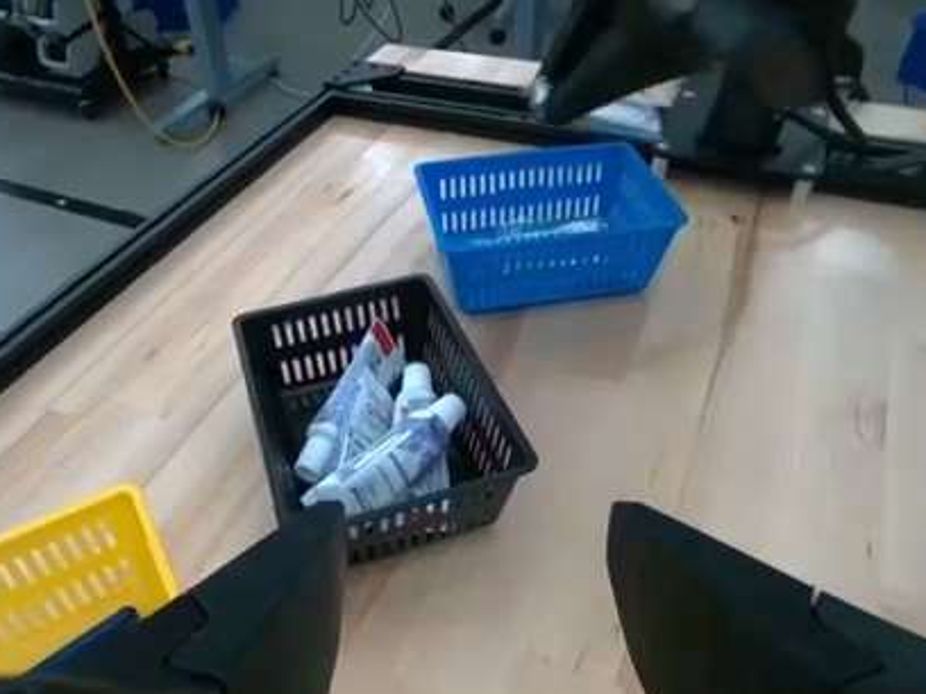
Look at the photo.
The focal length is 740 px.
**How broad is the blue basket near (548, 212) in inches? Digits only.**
6.5

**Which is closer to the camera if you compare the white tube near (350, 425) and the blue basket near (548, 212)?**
white tube

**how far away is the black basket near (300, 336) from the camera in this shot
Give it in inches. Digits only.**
16.2

